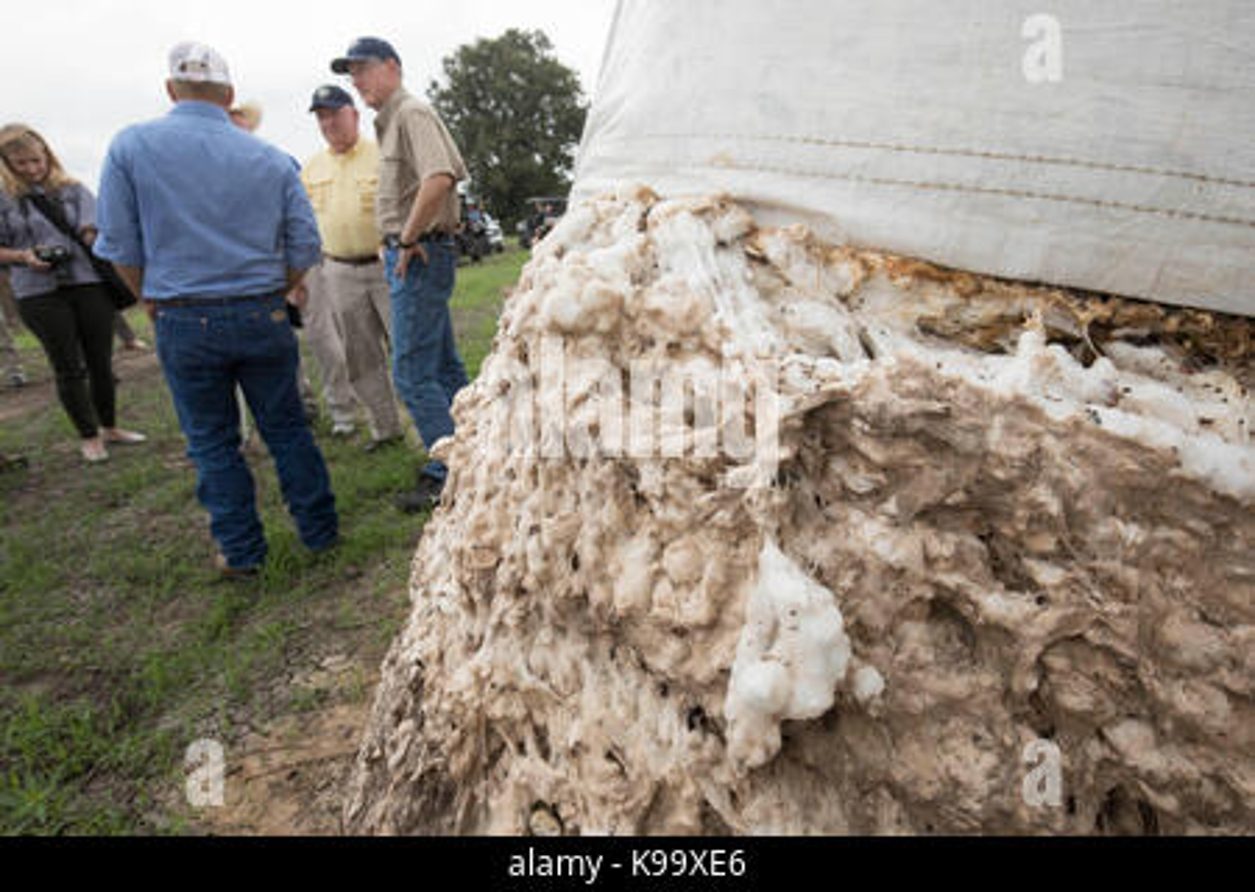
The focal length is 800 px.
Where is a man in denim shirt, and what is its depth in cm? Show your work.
Position in the image: (218, 296)
Edge pixels: (174, 51), (257, 570)
Size in the image = √((257 − 174)² + (570 − 51)²) = 526 px
Actual size ≈ 175.0 cm
Distance = focal length × actual size ÷ size in the image = 800 × 175.0 ÷ 526 = 266.2 cm
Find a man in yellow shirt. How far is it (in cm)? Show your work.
Position in the image: (352, 255)
Edge pixels: (330, 87), (377, 447)
Size in the image = √((377 − 330)² + (447 − 87)²) = 363 px
Actual size ≈ 167.3 cm
Distance = focal length × actual size ÷ size in the image = 800 × 167.3 ÷ 363 = 368.7 cm
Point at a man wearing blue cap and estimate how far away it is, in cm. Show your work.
Position in the image: (416, 249)
Edge pixels: (383, 43), (439, 494)
Size in the image = √((439 − 383)² + (494 − 43)²) = 454 px
Actual size ≈ 175.0 cm
Distance = focal length × actual size ÷ size in the image = 800 × 175.0 ÷ 454 = 308.4 cm
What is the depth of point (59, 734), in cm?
232.2
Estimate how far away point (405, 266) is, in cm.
304.7
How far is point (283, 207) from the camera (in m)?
2.79
